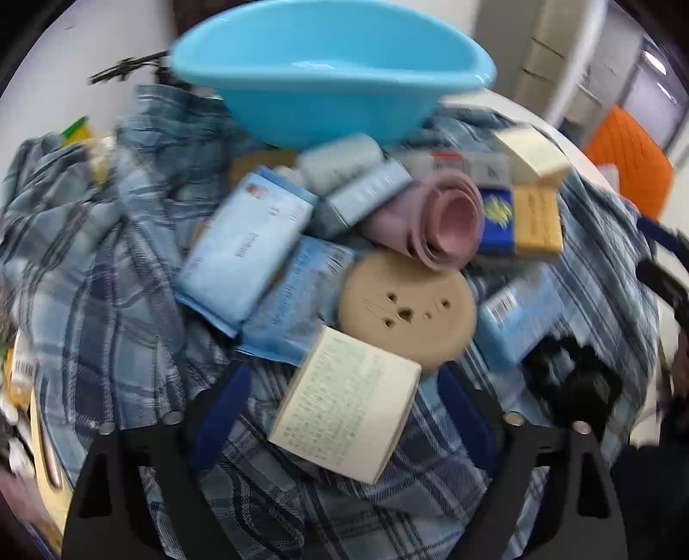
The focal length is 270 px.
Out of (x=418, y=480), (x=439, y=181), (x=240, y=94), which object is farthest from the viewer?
(x=240, y=94)

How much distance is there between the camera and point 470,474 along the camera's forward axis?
0.101 m

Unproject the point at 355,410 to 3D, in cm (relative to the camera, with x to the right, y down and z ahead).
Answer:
(0.4, 4.2, 8.6)

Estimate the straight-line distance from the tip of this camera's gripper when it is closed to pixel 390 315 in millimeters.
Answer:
35

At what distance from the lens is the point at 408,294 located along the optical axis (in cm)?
14.7

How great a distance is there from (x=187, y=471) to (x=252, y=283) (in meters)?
0.090

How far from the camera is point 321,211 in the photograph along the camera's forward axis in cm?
14.2

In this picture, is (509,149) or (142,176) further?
(509,149)

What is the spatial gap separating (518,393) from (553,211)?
0.121m

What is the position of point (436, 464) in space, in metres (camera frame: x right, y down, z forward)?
(0.049, 0.092, 0.113)

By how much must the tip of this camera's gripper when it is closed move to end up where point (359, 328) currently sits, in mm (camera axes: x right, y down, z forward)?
(8, -15, 7)

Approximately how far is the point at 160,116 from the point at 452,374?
329mm

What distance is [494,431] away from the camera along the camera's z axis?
0.062 metres

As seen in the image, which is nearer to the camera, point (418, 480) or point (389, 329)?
point (418, 480)

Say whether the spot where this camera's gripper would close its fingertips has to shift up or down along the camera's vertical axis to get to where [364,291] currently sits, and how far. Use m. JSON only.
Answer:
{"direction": "up", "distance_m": 0.034}

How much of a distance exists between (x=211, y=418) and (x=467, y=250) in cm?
14.9

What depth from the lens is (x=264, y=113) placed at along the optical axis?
0.538 ft

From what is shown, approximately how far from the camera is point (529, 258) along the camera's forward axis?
0.456 ft

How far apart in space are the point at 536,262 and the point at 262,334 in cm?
18.1

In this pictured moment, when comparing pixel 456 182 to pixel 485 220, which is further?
pixel 485 220

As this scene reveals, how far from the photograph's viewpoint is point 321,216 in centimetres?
14.5

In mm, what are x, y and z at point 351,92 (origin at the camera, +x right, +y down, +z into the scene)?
(4, -108, 114)

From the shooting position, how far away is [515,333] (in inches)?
5.22

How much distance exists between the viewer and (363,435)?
82 millimetres

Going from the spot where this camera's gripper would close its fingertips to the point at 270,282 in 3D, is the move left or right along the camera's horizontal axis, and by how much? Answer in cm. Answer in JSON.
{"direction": "left", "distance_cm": 3.6}

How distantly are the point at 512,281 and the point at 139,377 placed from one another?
0.235 metres

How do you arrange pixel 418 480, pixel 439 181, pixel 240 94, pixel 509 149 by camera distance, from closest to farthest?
1. pixel 418 480
2. pixel 439 181
3. pixel 240 94
4. pixel 509 149
